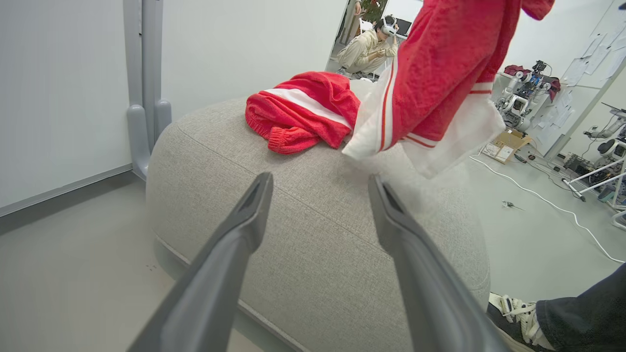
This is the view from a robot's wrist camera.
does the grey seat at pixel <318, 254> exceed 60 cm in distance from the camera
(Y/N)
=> N.
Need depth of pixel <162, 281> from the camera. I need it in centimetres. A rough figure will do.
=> ~46 cm.
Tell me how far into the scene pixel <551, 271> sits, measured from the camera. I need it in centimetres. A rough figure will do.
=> ~110 cm.
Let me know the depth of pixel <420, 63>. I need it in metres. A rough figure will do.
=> ~0.24 m.
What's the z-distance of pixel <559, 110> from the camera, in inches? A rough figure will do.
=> ~102 in.
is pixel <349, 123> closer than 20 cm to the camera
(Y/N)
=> N.
